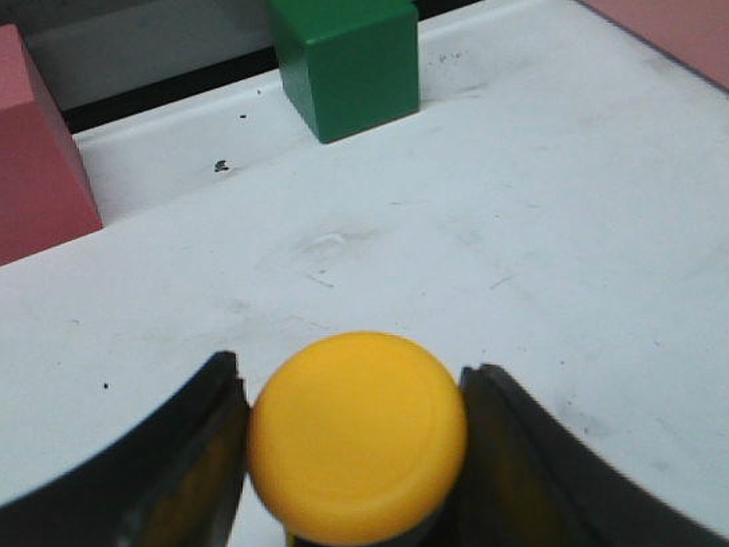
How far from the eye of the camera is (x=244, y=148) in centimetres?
28.9

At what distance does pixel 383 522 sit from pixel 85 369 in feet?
0.493

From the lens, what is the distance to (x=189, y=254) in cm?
24.9

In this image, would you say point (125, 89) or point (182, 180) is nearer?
point (182, 180)

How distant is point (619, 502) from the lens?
7.7cm

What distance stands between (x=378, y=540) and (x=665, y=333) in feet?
0.466

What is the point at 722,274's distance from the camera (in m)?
0.221

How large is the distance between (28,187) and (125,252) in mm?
40

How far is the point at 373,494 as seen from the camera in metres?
0.101

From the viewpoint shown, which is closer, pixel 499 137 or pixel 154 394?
pixel 154 394

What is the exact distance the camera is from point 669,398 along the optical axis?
193 millimetres

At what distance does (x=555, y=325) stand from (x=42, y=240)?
19.0cm

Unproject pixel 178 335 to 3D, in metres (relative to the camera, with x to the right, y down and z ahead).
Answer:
(-0.063, 0.021, 0.223)

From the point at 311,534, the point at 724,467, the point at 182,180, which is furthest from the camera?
the point at 182,180

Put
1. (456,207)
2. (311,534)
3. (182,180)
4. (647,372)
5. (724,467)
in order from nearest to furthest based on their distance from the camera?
(311,534), (724,467), (647,372), (456,207), (182,180)

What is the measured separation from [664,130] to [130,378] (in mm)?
228

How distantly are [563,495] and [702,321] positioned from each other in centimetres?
15.6

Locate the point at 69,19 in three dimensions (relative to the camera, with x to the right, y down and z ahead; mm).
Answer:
(-123, -106, 273)

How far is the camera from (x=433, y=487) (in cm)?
10.3

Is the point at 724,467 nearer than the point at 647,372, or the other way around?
the point at 724,467

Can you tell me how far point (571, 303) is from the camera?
21.9 cm

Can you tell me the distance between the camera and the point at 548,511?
0.265ft

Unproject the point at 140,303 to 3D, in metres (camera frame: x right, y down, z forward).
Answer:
(-0.080, 0.011, 0.234)
